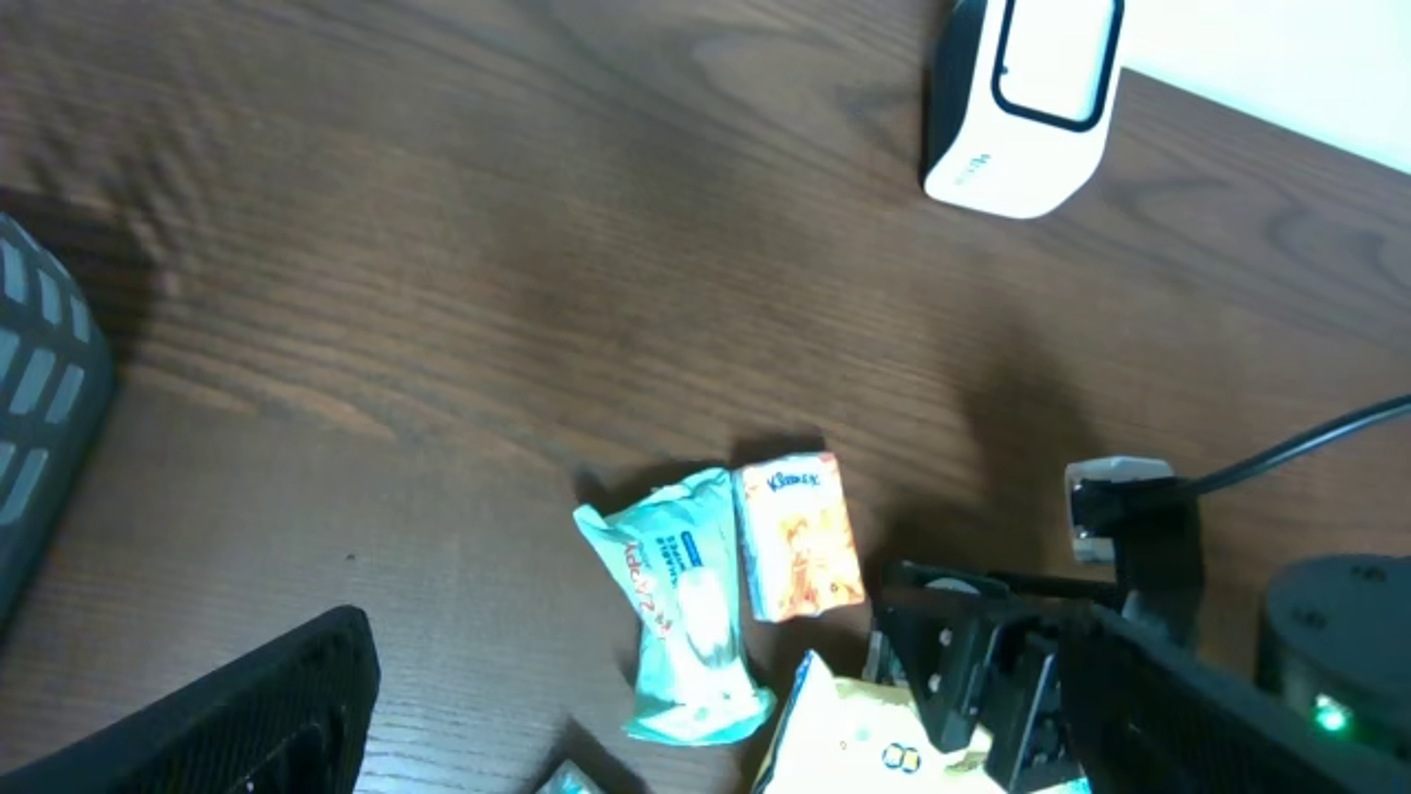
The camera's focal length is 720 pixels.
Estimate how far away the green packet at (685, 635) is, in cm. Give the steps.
Physical span ≈ 11.0 cm
Endpoints: (651, 494), (711, 743)
Span in pixels = √((711 − 651)² + (743 − 494)²) = 256 px
Distance = focal length × physical span / span in pixels = 720 × 11.0 / 256 = 30.9 cm
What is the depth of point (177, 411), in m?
0.305
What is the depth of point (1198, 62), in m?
0.498
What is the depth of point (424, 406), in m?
0.333
